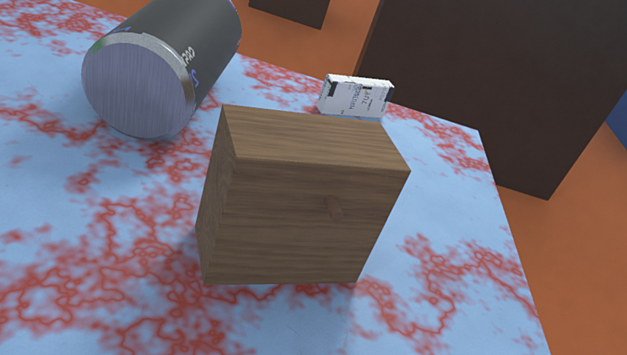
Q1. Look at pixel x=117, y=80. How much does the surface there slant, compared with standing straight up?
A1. about 0 deg

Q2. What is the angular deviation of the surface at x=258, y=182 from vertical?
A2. about 0 deg

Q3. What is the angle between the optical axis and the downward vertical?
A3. about 56 deg

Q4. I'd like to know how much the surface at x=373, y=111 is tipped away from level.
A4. about 90 deg

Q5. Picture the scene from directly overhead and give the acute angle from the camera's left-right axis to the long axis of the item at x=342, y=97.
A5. about 21 deg

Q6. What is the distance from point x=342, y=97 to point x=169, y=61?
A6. about 0.160 metres

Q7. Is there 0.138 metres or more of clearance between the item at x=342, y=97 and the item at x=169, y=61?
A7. no

